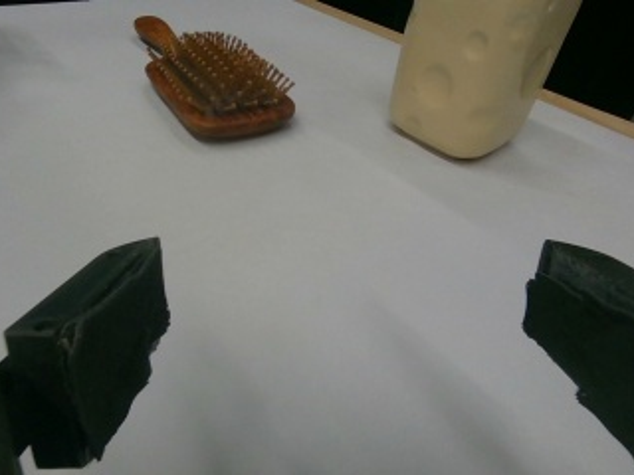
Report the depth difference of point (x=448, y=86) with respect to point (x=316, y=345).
Around 0.097 m.
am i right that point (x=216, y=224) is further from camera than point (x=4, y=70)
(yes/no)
No.
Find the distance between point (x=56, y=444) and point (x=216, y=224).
Around 0.175 m.
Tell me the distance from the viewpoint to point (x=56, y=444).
Around 0.063 m.
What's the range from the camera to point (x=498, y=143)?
Around 0.307 m.
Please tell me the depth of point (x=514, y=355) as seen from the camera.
Around 0.191 m.
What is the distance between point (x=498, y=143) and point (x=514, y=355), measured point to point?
Around 0.170 m.
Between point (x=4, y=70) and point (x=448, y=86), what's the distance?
Around 0.353 m.
